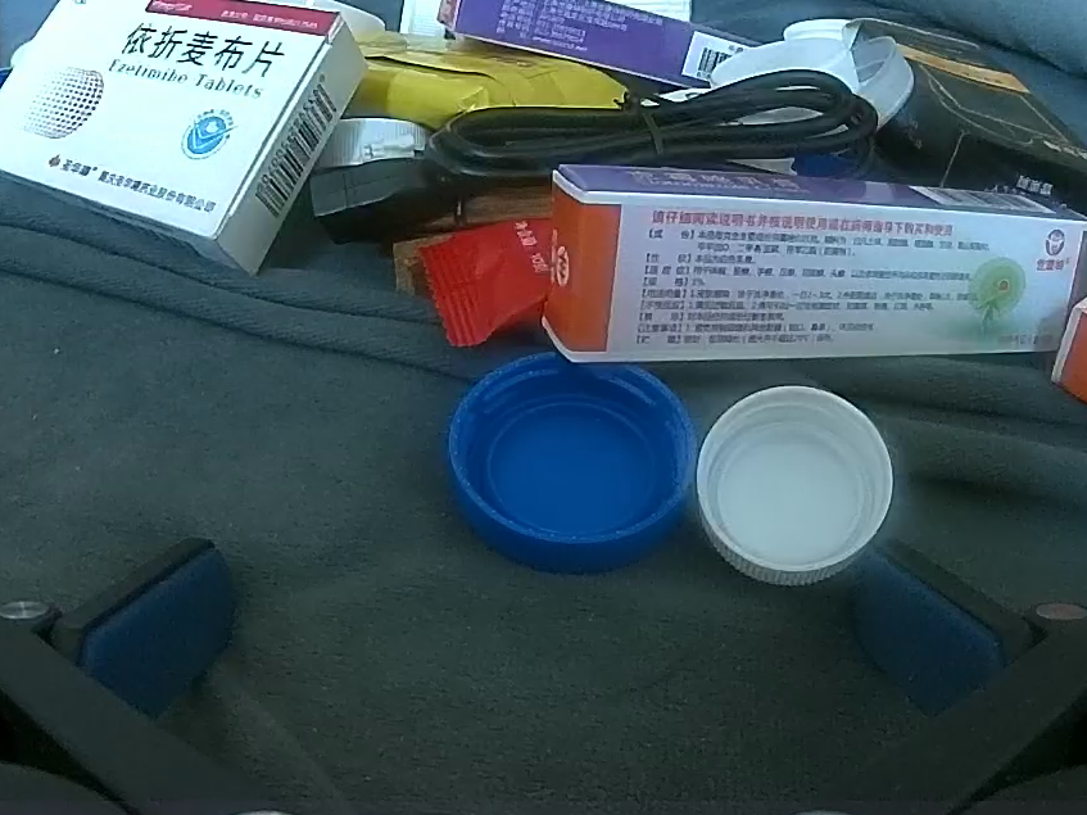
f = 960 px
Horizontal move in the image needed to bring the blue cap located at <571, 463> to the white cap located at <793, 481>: right.
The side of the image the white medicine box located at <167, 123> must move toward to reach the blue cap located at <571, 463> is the right.
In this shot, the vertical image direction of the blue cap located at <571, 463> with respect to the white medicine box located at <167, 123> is down.
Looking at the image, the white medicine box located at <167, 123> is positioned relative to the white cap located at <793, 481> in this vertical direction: up.
